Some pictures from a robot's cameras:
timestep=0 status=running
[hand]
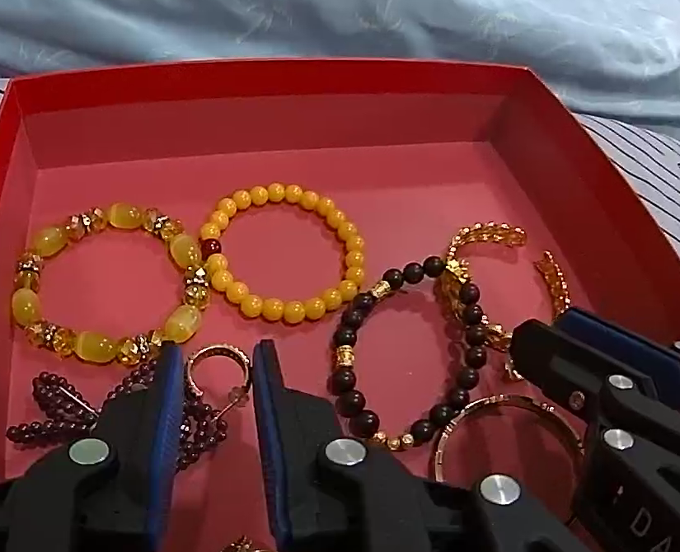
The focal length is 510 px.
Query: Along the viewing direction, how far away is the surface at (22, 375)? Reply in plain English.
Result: Its depth is about 13.7cm.
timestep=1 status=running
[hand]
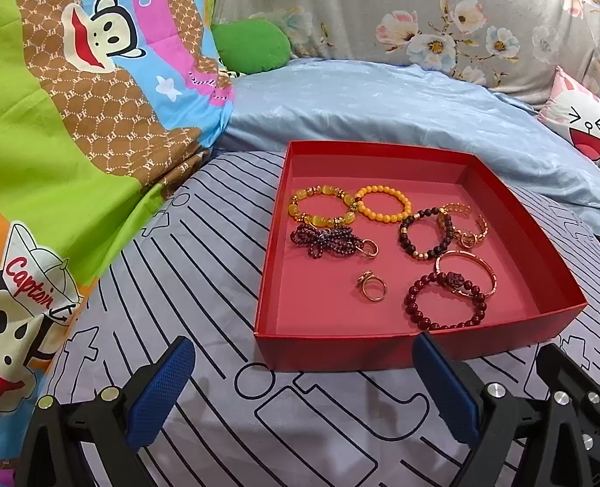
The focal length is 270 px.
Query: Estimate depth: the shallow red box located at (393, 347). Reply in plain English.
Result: Looks like 12.4cm.
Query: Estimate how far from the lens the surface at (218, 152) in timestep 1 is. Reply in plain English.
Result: About 47.9cm from the camera.
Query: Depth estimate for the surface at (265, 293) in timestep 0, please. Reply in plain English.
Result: The surface at (265, 293) in timestep 0 sits about 17.8cm away.
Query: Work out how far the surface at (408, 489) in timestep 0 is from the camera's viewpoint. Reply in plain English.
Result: Around 7.4cm.
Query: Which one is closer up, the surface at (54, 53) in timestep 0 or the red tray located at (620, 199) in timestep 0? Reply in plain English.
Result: The red tray located at (620, 199) in timestep 0 is closer to the camera.
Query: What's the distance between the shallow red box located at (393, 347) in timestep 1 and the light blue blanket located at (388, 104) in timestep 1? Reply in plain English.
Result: They're about 51.1cm apart.
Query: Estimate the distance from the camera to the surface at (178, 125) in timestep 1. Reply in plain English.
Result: Around 38.1cm.
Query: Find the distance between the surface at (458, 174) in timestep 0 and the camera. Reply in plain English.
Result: 23.8cm from the camera.
